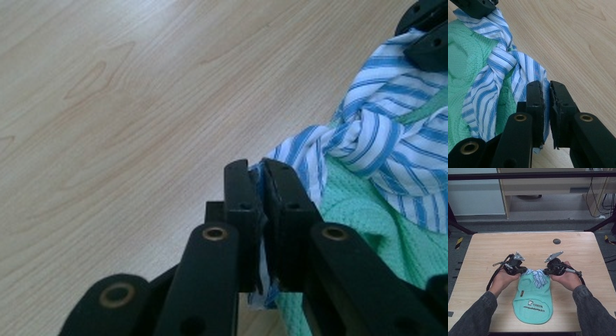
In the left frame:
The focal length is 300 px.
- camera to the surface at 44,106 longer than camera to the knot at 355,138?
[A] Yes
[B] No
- [A]
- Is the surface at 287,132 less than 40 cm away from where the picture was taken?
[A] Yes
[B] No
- [A]
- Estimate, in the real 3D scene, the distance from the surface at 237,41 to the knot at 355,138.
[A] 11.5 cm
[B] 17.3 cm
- [A]
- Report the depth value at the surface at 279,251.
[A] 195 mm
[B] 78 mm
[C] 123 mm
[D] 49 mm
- [B]
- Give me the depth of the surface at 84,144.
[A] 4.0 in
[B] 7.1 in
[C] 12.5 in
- [B]
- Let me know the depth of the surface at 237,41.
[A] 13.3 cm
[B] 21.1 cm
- [B]
